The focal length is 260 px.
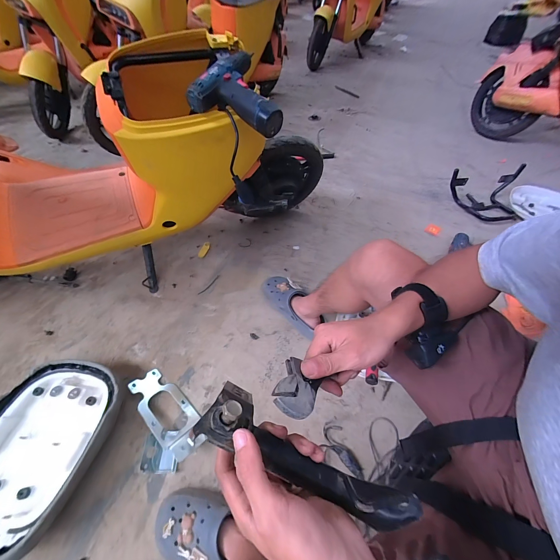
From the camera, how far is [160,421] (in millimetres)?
666

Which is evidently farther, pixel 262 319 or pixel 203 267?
pixel 203 267

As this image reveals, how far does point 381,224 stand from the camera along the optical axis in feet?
3.802

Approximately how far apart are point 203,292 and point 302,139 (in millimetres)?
605

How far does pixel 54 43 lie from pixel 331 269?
1.808 meters

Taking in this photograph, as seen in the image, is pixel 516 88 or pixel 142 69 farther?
pixel 516 88

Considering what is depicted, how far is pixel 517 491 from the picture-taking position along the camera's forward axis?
0.988ft

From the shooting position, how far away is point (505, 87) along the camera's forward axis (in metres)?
1.497

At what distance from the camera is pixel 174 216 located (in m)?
0.790

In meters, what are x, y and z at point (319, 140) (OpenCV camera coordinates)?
(0.252, -0.889, 1.686)

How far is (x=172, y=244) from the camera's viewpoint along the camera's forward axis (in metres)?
1.065

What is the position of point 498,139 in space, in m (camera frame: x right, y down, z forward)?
(1.398, -0.898, 1.687)

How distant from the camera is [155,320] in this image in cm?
87.0

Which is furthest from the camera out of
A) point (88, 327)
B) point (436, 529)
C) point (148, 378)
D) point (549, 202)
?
point (549, 202)

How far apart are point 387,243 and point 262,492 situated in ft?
1.267

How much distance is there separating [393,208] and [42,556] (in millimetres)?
1519

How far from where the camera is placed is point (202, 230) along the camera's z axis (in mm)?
1140

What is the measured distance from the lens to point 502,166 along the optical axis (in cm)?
144.7

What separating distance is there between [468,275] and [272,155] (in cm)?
68.9

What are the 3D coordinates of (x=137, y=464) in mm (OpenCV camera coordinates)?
(-337, 437, 625)

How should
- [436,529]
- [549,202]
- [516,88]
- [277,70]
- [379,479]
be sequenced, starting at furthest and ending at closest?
[277,70], [516,88], [549,202], [379,479], [436,529]

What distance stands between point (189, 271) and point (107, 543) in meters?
0.712

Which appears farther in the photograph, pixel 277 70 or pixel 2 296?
pixel 277 70
